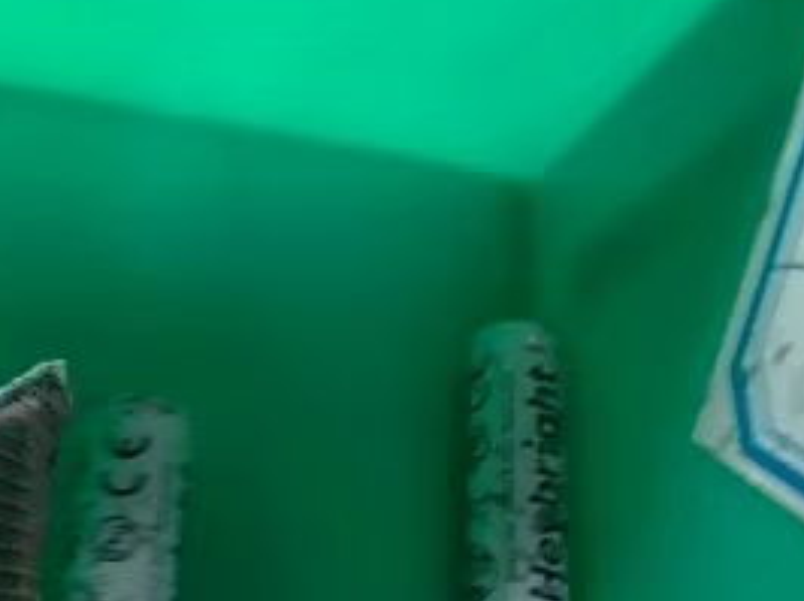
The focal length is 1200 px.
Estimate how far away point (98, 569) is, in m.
0.15
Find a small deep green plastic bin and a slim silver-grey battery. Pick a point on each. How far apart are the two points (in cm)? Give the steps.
Small deep green plastic bin: at (125, 113), depth ≈ 18.5 cm
Slim silver-grey battery: at (515, 424), depth ≈ 17.9 cm
Difference across the image ≈ 7.6 cm
Depth difference = 18.5 − 17.9 = 0.6 cm
Distance = √(difference across the image² + depth difference²) = √(7.6² + 0.6²) = 7.6 cm
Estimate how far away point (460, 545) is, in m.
0.18
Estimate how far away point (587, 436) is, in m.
0.18
